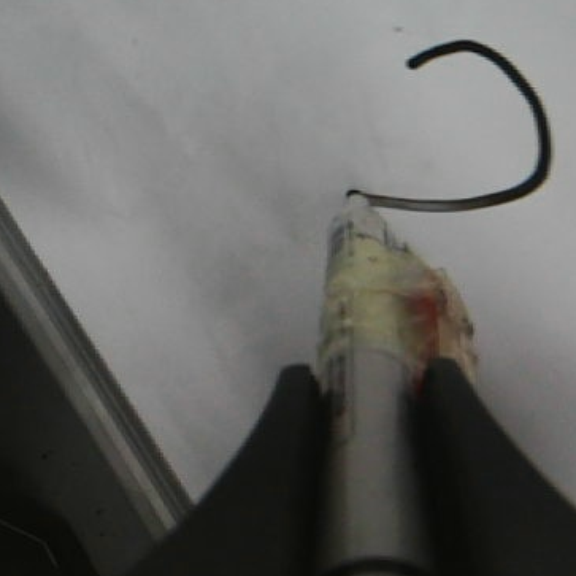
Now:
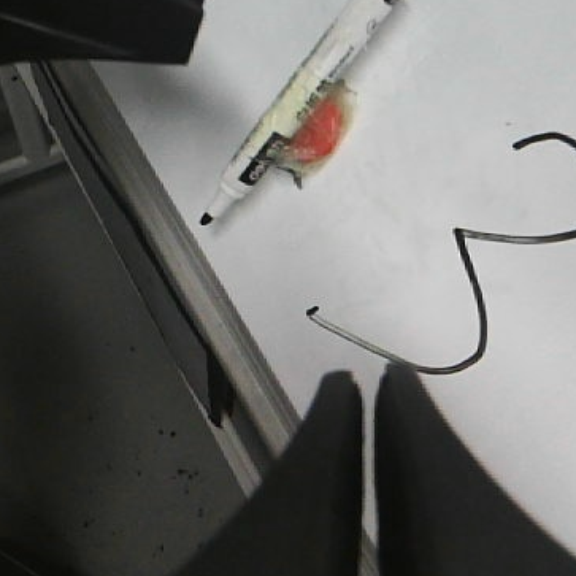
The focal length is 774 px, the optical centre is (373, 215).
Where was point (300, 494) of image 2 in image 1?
on the gripper
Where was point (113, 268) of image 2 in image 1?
hidden
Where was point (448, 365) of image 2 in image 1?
hidden
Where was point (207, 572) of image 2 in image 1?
on the gripper
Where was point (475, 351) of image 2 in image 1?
hidden
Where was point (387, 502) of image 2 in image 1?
on the gripper
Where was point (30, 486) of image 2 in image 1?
out of view
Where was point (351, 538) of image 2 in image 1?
on the gripper
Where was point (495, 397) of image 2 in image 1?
hidden
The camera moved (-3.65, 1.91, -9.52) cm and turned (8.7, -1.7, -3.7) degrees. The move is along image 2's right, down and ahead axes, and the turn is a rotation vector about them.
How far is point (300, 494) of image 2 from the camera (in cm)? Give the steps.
Match in image 1: it moves with the camera, so can't triangulate
Depth by eye ~ 7.8 cm
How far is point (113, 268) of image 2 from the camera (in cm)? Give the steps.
Match in image 1: hidden, so can't triangulate
Depth by eye ~ 134.1 cm
